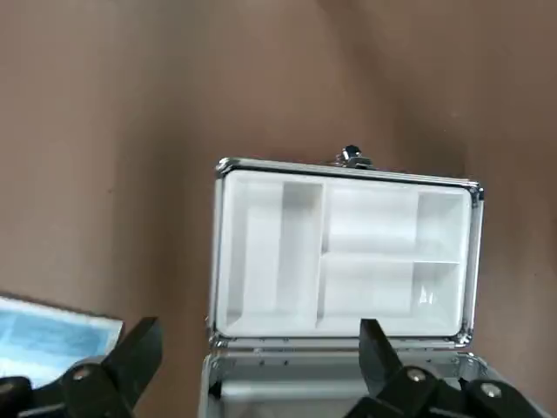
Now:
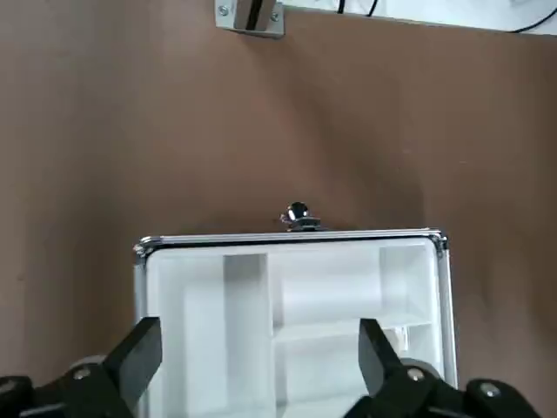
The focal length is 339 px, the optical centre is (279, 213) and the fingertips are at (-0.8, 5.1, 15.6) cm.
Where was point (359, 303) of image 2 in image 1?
[395, 239]
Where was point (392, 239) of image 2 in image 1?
[433, 186]
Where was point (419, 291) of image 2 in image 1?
[450, 234]
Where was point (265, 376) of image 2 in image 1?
[308, 289]
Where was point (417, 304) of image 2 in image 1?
[447, 245]
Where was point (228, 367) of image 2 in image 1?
[278, 276]
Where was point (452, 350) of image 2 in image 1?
[474, 289]
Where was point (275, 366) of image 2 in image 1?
[319, 282]
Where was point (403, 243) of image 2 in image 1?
[443, 190]
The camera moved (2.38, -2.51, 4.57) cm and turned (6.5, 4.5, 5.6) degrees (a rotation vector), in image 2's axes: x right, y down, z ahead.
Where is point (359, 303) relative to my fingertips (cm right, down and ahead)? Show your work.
Same point in image 1: (395, 239)
Lens distortion: small
Corrected for the turn = (395, 239) rotated by (-6.5, -4.5, -5.6) degrees = (371, 267)
Shift in y = 267 - 303 = -36 px
Pixels from centre = 267 - 213 = 54 px
Depth = (focal length * move down - pixels from centre * move ahead) / shift = (339 * (-2.51) - 54 * 4.57) / (-36) = (-850.89 - 246.78) / (-36) = -1097.67 / (-36) = 30.5 cm
Right of the camera = (x - centre x) * depth / focal length = (359 - 279) * 30.5 / 339 = 7.2 cm
Down from the camera = (y - centre y) * depth / focal length = (303 - 213) * 30.5 / 339 = 8.1 cm
From the fingertips = (right, down, depth) - fingertips = (7.2, 8.1, 30.5) - (-0.8, 5.1, 15.6) = (8.0, 3.0, 14.9) cm
Between the fingers? no
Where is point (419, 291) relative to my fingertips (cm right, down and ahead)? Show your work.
Same point in image 1: (450, 234)
Lens distortion: small
Corrected for the turn = (450, 234) rotated by (-6.5, -4.5, -5.6) degrees = (422, 256)
Shift in y = 256 - 291 = -35 px
Pixels from centre = 256 - 213 = 43 px
Depth = (focal length * move down - pixels from centre * move ahead) / shift = (339 * (-2.51) - 43 * 4.57) / (-35) = (-850.89 - 196.51) / (-35) = -1047.4 / (-35) = 29.9 cm
Right of the camera = (x - centre x) * depth / focal length = (419 - 279) * 29.9 / 339 = 12.3 cm
Down from the camera = (y - centre y) * depth / focal length = (291 - 213) * 29.9 / 339 = 6.9 cm
From the fingertips = (right, down, depth) - fingertips = (12.3, 6.9, 29.9) - (-0.8, 5.1, 15.6) = (13.1, 1.8, 14.3) cm
Between the fingers? no
